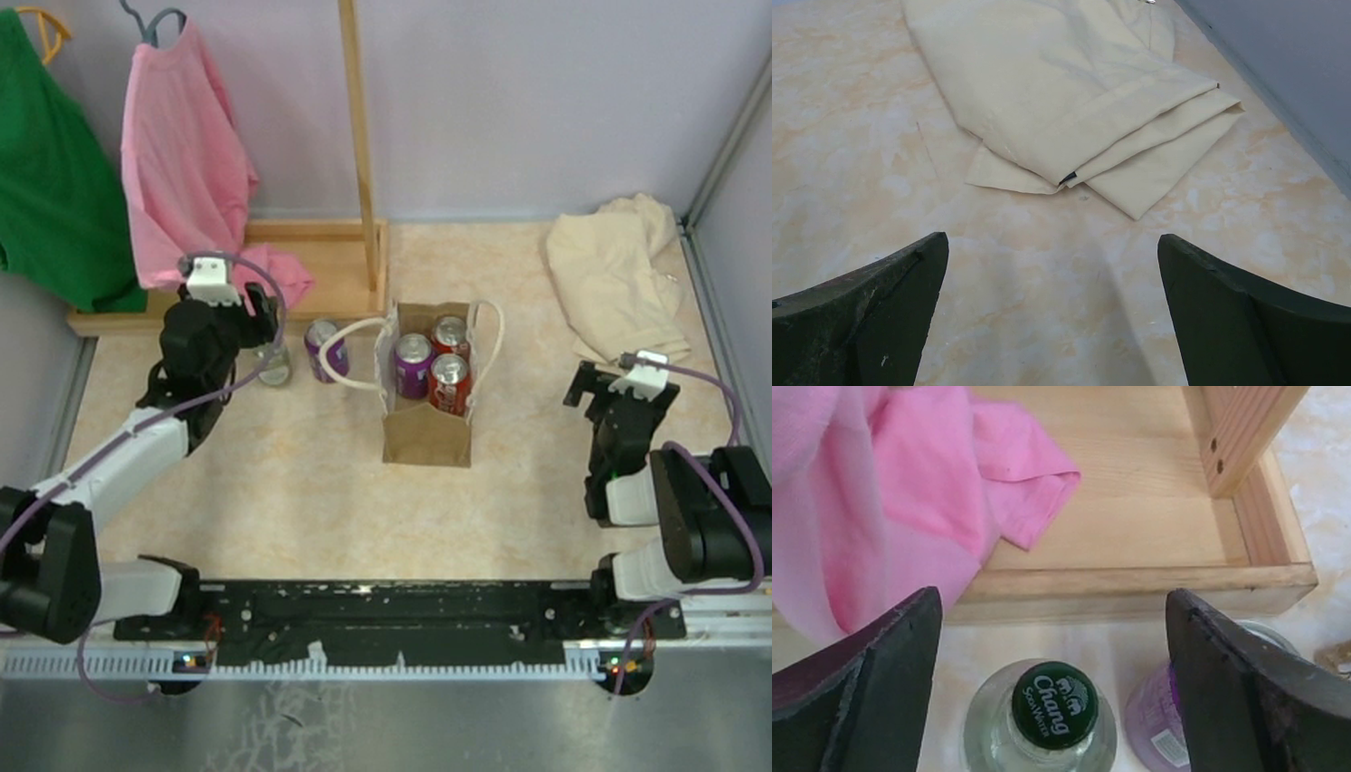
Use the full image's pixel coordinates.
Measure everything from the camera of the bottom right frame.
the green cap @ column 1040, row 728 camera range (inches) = 6.0
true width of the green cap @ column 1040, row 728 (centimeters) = 2.6
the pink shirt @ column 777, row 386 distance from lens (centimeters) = 8.2
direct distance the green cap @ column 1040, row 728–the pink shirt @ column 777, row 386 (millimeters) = 115
